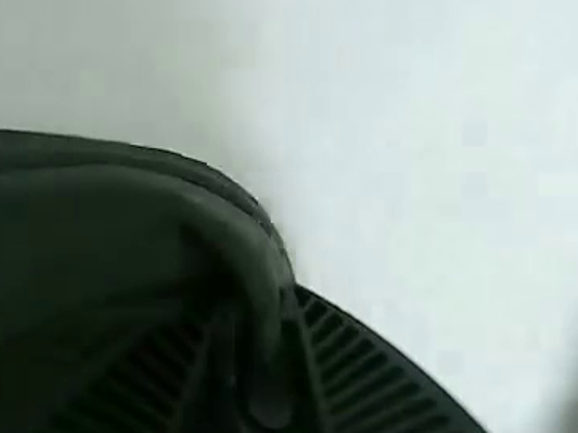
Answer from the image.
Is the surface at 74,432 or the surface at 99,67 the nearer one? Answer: The surface at 74,432.
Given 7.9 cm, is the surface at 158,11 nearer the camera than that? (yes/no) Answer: No.
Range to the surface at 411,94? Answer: Approx. 17.4 cm.
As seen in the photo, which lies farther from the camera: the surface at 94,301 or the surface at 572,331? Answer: The surface at 572,331.
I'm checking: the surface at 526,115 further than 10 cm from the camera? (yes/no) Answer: Yes.
